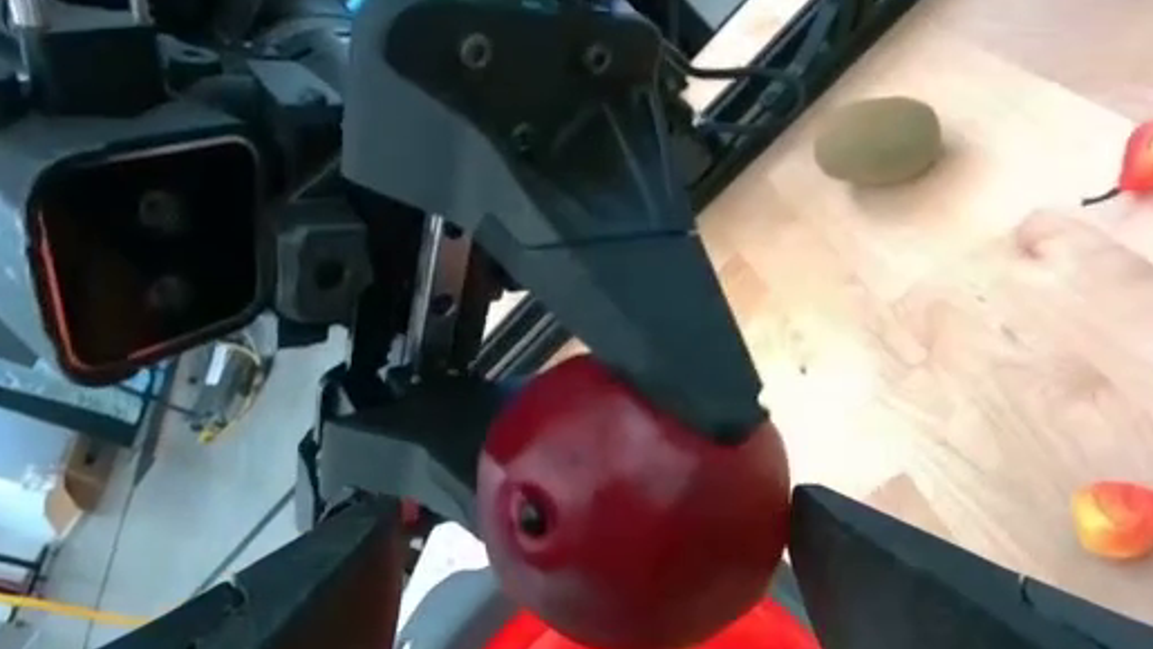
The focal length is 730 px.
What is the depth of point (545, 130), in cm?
12.5
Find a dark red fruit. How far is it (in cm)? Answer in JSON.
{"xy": [634, 513], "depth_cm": 9.2}
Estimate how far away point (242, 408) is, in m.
4.297
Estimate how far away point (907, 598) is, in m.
0.077
